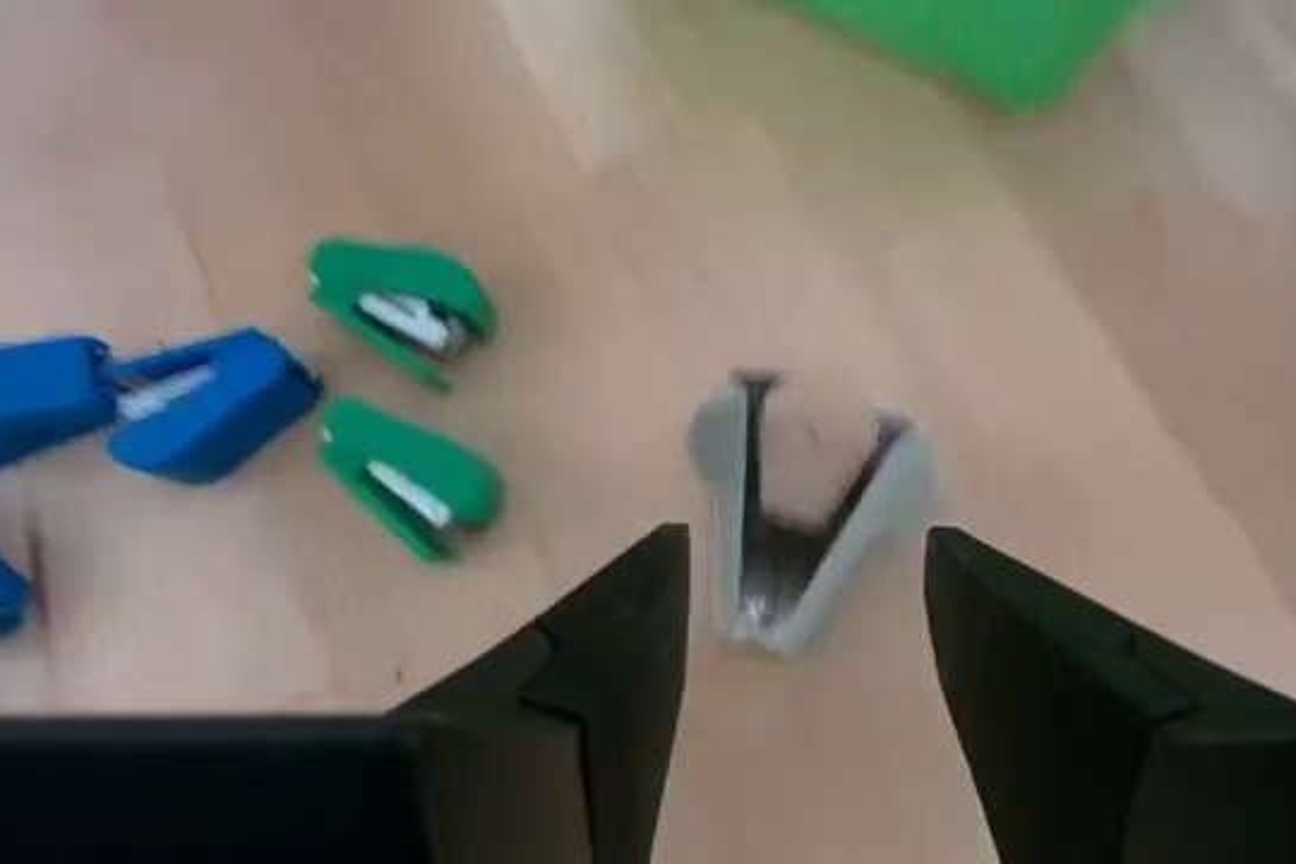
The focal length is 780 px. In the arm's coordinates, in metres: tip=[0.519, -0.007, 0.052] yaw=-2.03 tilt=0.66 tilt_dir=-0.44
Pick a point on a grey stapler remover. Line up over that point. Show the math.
Grey stapler remover: pixel (783, 582)
Spot straight below the gripper: (797, 604)
Error right in the image ≈ -0.003 m
Error up in the image ≈ 0.004 m
Image right, in the arm's axes = (cos(yaw), sin(yaw)) = (cos(-2.03), sin(-2.03)) = (-0.443, -0.896)
Image up, in the arm's axes = (-sin(yaw), cos(yaw)) = (0.896, -0.443)
Move = error right · image right + error up · image up = -0.003 · (-0.443, -0.896) + 0.004 · (0.896, -0.443) = (0.005, 0.001) m
Target = tip + move = (0.519, -0.007) + (0.005, 0.001) = (0.524, -0.006) m
Distance to move = √(0.005² + 0.001²) = 0.005 m
Lined up already (within 0.02 m)? 0.005 < 0.02, so yes
